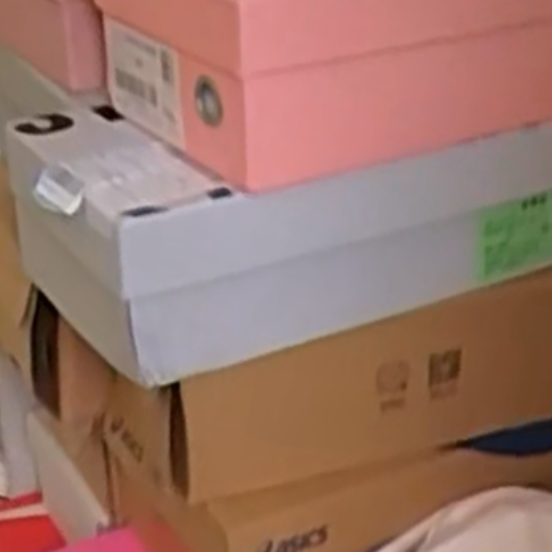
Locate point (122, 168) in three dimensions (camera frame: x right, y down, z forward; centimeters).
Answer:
(-8.1, -5.7, 65.1)

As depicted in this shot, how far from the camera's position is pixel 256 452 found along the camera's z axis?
710 mm

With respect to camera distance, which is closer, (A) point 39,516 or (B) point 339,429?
(B) point 339,429

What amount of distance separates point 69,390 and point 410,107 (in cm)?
33.4

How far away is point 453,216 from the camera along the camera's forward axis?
0.70 meters

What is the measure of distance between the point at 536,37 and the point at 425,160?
0.346 feet

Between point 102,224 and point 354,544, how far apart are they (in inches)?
10.06

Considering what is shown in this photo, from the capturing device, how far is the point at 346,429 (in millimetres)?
734

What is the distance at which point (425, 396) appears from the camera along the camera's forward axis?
0.74 m

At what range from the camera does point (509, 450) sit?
782 mm

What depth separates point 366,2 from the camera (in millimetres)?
615

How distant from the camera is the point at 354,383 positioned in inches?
28.41

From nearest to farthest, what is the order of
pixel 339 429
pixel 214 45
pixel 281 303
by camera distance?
pixel 214 45
pixel 281 303
pixel 339 429

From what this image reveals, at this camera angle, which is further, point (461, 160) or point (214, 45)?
point (461, 160)

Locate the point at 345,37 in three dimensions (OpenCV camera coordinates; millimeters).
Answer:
(35, -121, 615)

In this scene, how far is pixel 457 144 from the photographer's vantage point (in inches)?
26.73

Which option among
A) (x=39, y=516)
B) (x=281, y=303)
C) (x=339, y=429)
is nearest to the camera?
(x=281, y=303)

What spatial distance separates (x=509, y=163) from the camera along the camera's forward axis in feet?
2.33

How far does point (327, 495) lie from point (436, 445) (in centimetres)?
7.8

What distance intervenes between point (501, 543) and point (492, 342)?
12.0cm

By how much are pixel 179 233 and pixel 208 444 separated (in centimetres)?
14.4

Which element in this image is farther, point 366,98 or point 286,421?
point 286,421

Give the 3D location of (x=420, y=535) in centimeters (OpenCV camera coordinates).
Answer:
(8.7, 15.6, 74.2)
